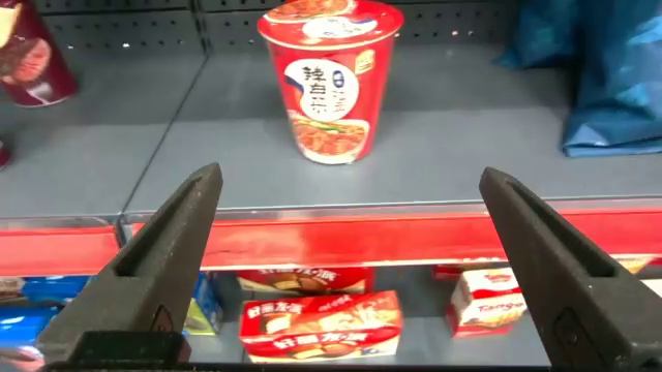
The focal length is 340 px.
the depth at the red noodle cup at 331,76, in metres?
0.236 metres.
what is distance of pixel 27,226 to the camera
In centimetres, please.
26.0 centimetres.
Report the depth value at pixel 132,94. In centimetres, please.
39.6 centimetres.
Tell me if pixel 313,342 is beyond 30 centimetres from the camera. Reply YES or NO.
YES.
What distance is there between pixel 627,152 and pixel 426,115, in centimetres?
16.8 centimetres.
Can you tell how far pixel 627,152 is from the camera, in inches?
11.1 inches.
